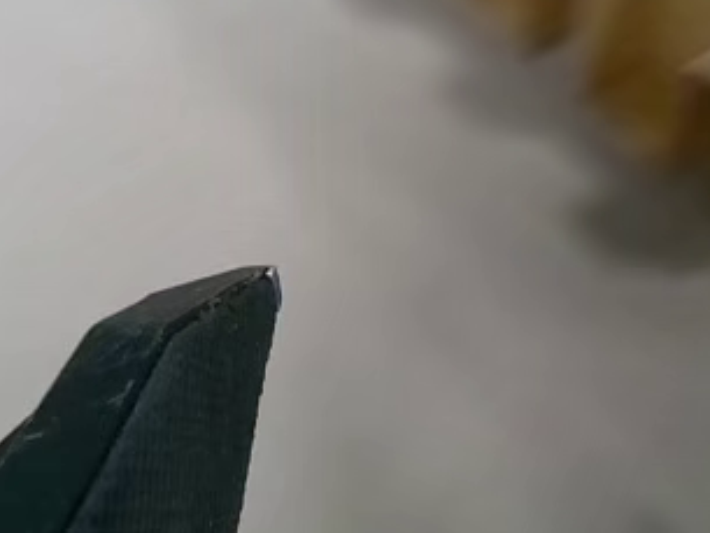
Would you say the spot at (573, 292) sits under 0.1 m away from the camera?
No.
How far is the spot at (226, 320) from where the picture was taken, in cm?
Approx. 9.0 cm.
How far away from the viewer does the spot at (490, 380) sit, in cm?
Approx. 14.5 cm.
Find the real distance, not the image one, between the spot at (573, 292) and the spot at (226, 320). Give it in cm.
Approx. 8.2 cm.
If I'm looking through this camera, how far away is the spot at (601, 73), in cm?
Approx. 17.8 cm.
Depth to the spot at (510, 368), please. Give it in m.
Approx. 0.146 m.
